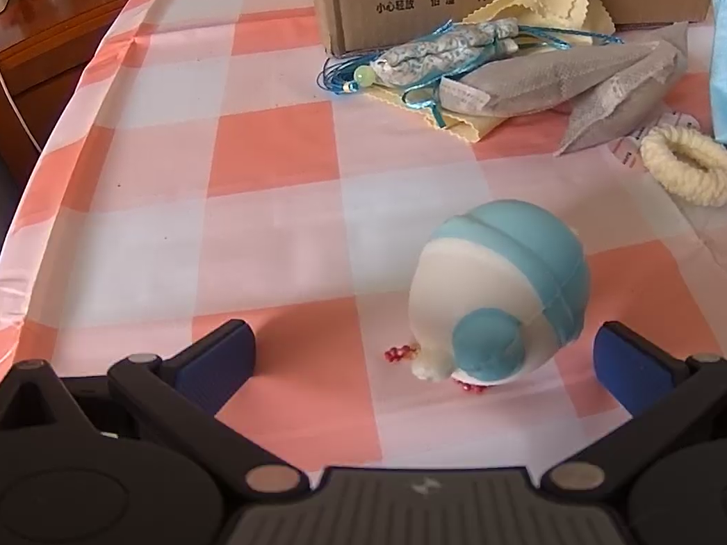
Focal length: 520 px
Width of the round blue-and-white plush toy please. Round it.
Just about 5 cm.
the round blue-and-white plush toy vs the cream scrunchie, which is further away
The cream scrunchie is deeper.
Q: distance between the cream scrunchie at (710, 183) and the round blue-and-white plush toy at (498, 296)? Round it.
12 cm
